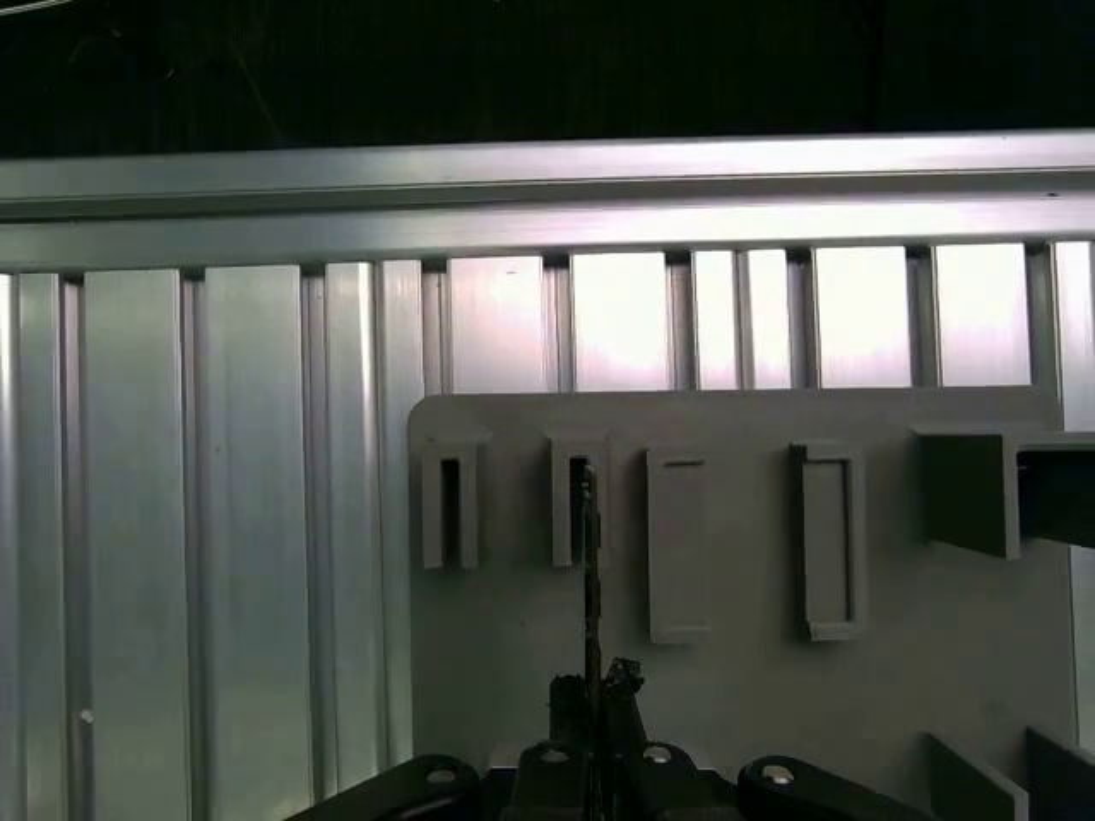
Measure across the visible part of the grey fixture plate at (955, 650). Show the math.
Real span: about 20.7 cm
Opposite edges: (413, 604), (1068, 594)
Span in pixels = sqrt((1068 - 413)^2 + (604 - 594)^2) = 655 px
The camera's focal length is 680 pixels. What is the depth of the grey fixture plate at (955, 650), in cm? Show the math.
Depth = focal length * real span / span in pixels = 680 * 20.7 / 655 = 21.5 cm
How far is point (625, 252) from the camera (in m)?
0.220
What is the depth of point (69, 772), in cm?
21.5
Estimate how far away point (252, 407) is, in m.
0.217
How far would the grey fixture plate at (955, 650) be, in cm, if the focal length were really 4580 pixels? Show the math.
Depth = focal length * real span / span in pixels = 4580 * 20.7 / 655 = 144.7 cm
